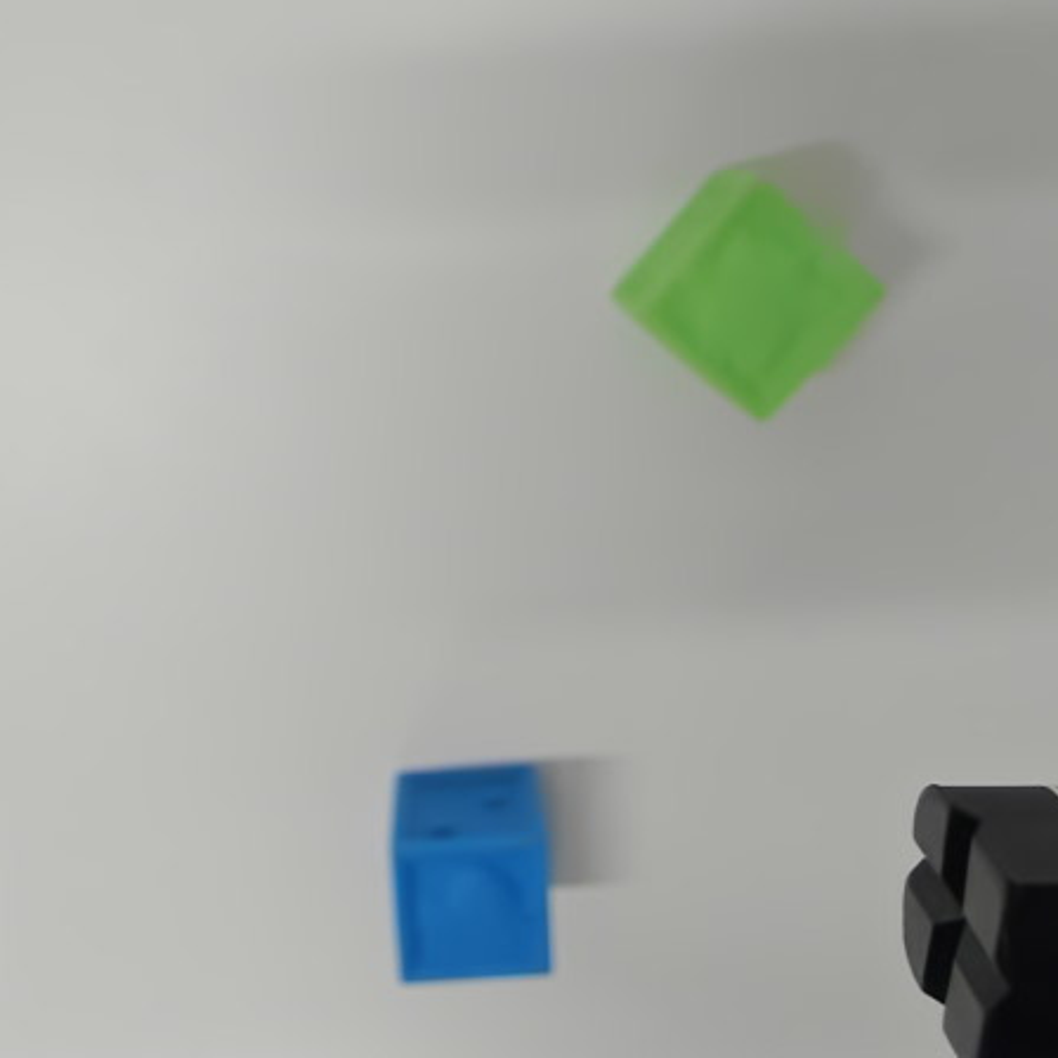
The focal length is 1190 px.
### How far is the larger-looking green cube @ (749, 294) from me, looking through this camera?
362 millimeters

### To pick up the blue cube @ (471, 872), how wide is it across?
53 millimeters

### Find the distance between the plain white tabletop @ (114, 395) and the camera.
414 millimeters

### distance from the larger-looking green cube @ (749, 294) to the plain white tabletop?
215 millimeters

